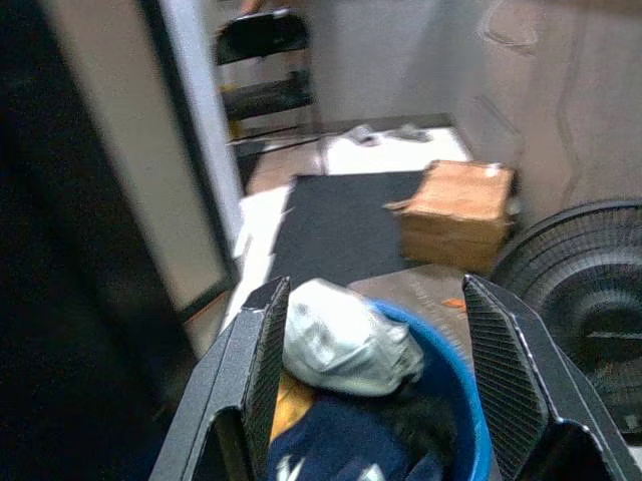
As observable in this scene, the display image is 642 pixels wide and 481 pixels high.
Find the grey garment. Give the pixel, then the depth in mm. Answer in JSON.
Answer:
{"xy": [346, 342], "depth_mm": 474}

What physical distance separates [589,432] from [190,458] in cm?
6.1

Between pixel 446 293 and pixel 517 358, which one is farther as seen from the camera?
pixel 446 293

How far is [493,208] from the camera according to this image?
1.24 metres

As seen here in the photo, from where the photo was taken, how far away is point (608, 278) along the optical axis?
19.68 inches

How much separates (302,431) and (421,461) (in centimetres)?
13.9

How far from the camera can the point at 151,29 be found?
93.9 cm

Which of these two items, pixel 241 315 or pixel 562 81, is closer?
pixel 241 315

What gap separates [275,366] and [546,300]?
53.2 cm

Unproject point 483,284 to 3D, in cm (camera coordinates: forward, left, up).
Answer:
(10.2, -3.9, -1.1)

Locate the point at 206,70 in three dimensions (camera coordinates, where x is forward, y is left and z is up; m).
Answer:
(1.171, 0.344, 0.490)

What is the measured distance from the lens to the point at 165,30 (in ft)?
3.13

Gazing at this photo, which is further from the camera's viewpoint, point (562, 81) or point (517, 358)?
point (562, 81)

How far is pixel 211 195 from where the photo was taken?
119.3 centimetres

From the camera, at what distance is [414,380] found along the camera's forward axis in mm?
527

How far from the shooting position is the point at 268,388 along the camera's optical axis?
0.275ft

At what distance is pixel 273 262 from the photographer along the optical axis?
1.45 meters
